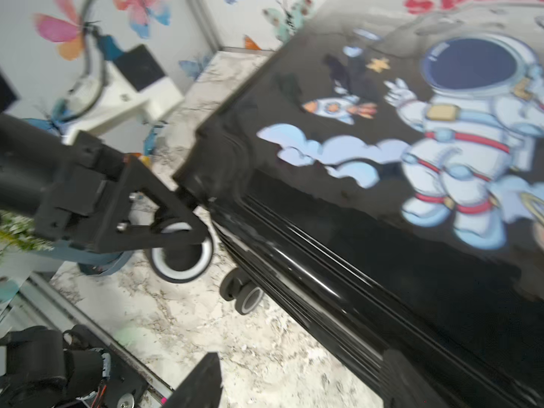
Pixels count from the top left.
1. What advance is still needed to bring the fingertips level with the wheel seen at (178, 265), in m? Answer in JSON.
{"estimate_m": 0.110}
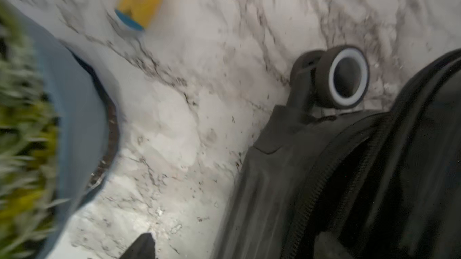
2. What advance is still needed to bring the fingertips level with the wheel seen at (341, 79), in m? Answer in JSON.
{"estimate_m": 0.138}
